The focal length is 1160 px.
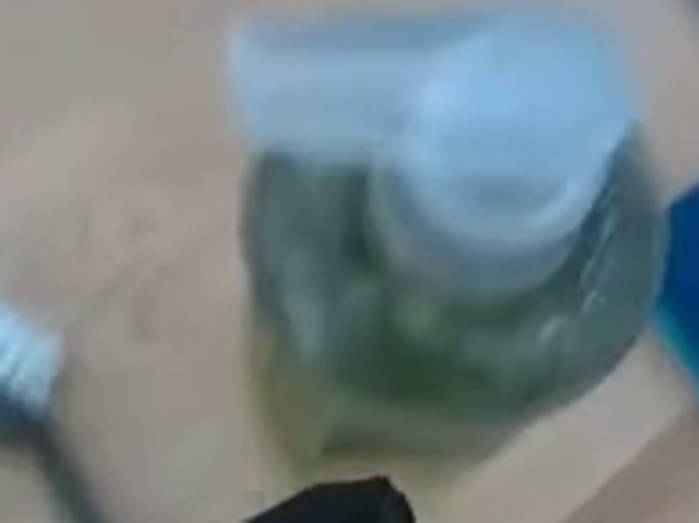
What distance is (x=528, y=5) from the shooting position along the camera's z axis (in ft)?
1.299

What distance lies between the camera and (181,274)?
368 mm

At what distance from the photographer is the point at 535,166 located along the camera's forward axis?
12.6 cm

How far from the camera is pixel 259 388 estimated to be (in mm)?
360

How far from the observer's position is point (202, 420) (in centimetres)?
35.7

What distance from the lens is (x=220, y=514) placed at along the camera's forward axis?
1.154 feet
